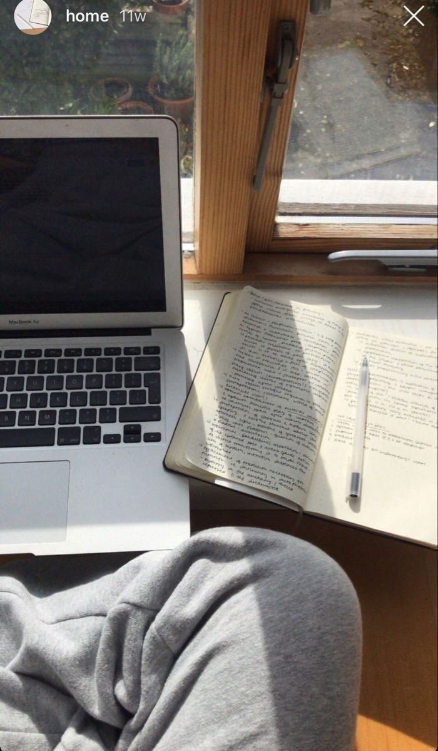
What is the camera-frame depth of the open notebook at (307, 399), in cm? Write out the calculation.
Edge pixels: (165, 451), (436, 539)
Actual span across the view ≈ 29.4 cm
Span in the image = √((436 − 165)² + (539 − 451)²) = 285 px
Focal length ≈ 630 px
Distance = focal length × actual span ÷ span in the image = 630 × 29.4 ÷ 285 = 65.0 cm
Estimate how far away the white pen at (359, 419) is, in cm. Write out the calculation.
Edge pixels: (367, 358), (353, 500)
Actual span across the view ≈ 14.6 cm
Span in the image = √((367 − 353)² + (500 − 358)²) = 143 px
Distance = focal length × actual span ÷ span in the image = 630 × 14.6 ÷ 143 = 64.3 cm
